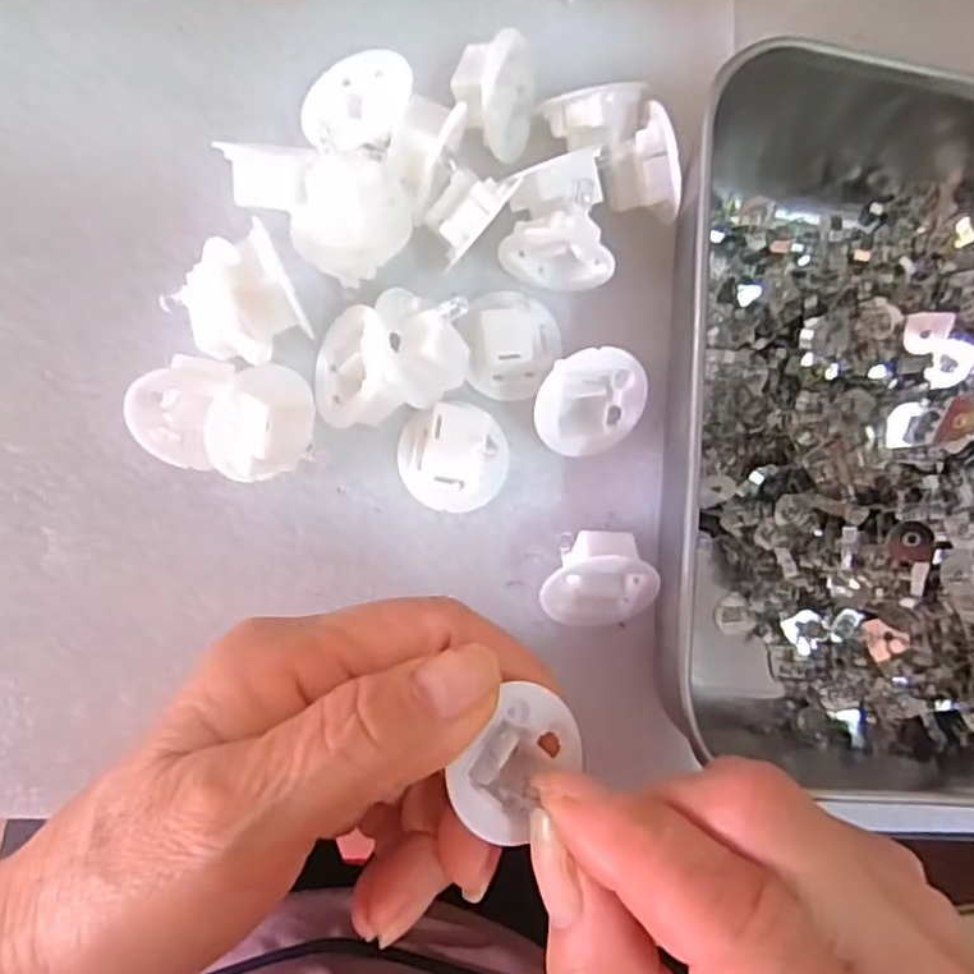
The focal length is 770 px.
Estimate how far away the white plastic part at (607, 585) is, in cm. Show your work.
Edges: (541, 585), (660, 585)
Physical size: about 3.5 cm
Apparent size = 660 - 541 = 119 px
Depth = focal length * physical size / apparent size = 770 * 3.5 / 119 = 22.6 cm
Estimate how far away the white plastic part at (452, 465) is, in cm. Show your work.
Edges: (396, 458), (510, 458)
Physical size: about 3.3 cm
Apparent size = 510 - 396 = 114 px
Depth = focal length * physical size / apparent size = 770 * 3.3 / 114 = 22.3 cm
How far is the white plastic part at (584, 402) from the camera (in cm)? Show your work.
Edges: (534, 403), (646, 402)
Physical size: about 3.3 cm
Apparent size = sqrt((646 - 534)^2 + (403 - 402)^2) = 112 px
Depth = focal length * physical size / apparent size = 770 * 3.3 / 112 = 22.7 cm
